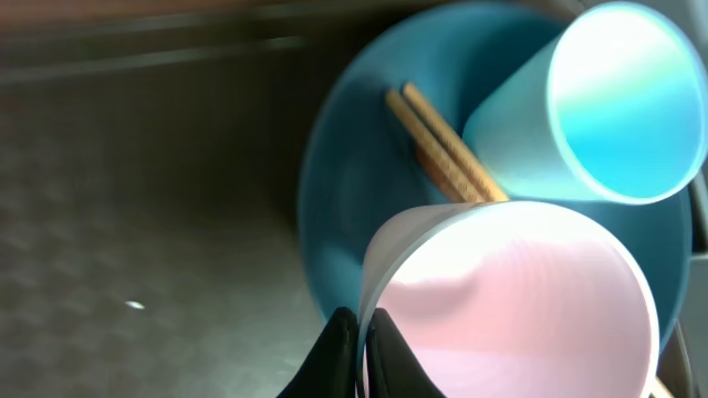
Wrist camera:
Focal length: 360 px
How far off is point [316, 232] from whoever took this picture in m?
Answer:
0.154
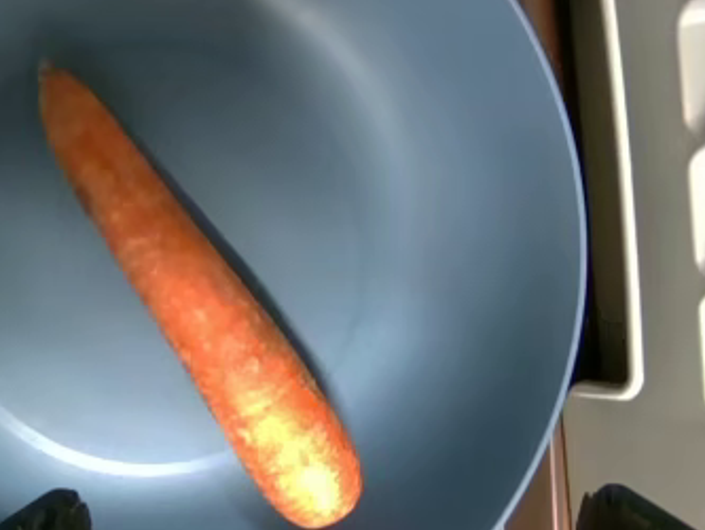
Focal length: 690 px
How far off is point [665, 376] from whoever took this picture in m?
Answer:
0.201
